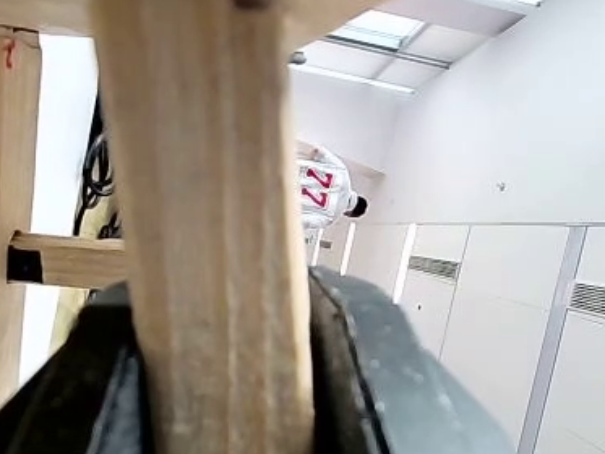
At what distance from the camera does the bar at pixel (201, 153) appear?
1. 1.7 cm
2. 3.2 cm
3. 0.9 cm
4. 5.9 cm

4

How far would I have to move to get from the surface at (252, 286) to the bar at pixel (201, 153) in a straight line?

1.7 cm

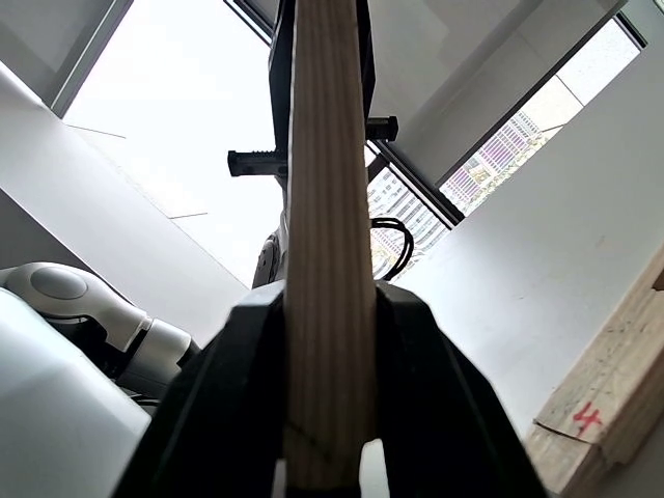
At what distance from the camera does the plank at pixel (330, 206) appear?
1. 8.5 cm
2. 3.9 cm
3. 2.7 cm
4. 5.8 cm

1

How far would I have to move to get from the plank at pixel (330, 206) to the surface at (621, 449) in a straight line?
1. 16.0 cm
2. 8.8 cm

1

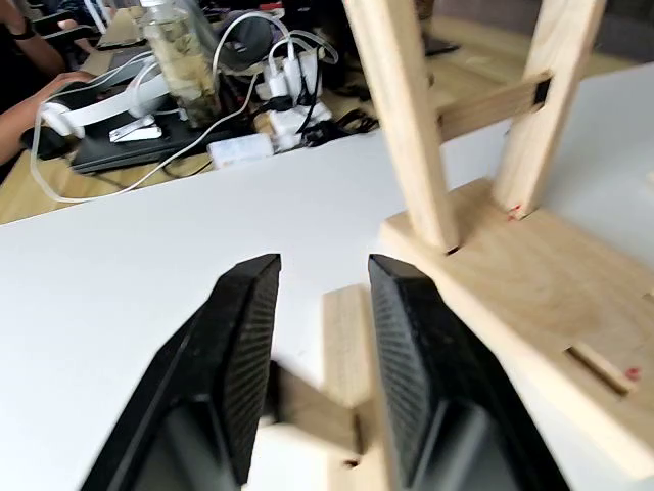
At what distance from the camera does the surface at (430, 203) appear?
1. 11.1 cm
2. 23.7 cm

2

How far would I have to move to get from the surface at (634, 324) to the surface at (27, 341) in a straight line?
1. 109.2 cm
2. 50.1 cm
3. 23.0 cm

2

